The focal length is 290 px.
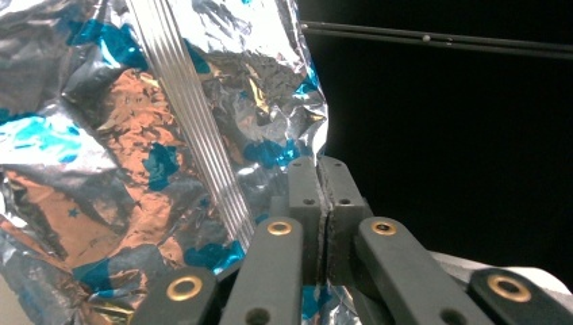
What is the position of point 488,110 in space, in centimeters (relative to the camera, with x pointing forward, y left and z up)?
(95.8, -67.1, 17.0)

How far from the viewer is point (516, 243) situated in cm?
109.6

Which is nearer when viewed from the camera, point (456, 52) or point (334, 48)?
point (456, 52)

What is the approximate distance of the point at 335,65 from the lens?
1073 millimetres

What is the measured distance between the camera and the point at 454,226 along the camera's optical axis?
1145 millimetres

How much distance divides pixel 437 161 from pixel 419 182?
0.334 feet

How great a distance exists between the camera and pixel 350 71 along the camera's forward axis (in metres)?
1.06

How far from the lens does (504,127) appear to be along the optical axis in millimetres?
962

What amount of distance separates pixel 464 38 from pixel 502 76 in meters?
0.17

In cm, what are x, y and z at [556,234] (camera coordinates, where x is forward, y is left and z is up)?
(104.4, -97.3, -26.2)

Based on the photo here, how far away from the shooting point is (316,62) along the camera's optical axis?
109.5cm

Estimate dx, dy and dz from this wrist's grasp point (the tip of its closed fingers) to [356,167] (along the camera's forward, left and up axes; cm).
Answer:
(107.7, -27.7, -1.5)

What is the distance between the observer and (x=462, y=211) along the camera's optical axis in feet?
3.65

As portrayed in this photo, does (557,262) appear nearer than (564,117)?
No

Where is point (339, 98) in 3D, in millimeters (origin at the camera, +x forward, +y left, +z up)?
(1111, -207, 241)

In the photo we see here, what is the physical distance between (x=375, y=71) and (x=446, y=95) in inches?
9.93

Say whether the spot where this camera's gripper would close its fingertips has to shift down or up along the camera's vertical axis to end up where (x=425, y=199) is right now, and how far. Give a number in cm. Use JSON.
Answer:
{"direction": "down", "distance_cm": 14.2}

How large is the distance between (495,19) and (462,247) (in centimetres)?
82.8

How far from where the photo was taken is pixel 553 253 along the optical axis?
107.1 centimetres

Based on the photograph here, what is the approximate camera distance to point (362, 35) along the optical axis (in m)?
1.01

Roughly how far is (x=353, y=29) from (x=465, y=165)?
2.066 ft

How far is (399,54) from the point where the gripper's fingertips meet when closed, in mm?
1024

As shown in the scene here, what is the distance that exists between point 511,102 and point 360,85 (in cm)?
48.0

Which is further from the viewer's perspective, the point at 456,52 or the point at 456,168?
the point at 456,168
